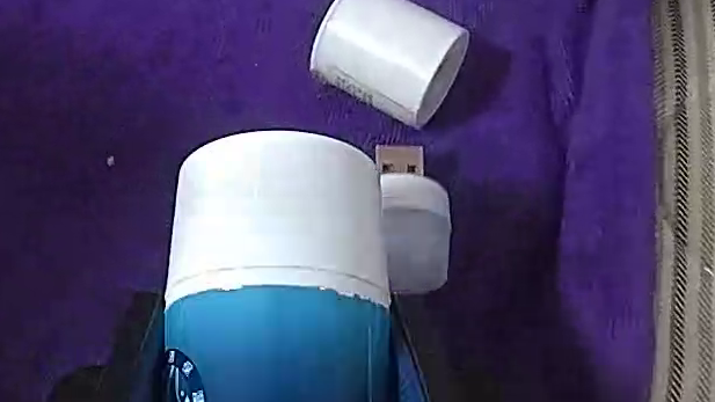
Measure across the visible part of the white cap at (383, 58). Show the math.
Actual span ≈ 2.7 cm
Edges: (363, 100), (412, 3)
Span in the image = √((412 − 363)² + (100 − 3)²) = 109 px
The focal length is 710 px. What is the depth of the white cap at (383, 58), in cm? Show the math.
Distance from the camera = focal length × actual span ÷ span in the image = 710 × 2.7 ÷ 109 = 17.6 cm
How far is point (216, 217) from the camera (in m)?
0.106
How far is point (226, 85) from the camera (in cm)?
20.0
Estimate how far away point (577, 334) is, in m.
0.136
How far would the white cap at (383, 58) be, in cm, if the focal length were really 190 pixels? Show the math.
Distance from the camera = focal length × actual span ÷ span in the image = 190 × 2.7 ÷ 109 = 4.7 cm
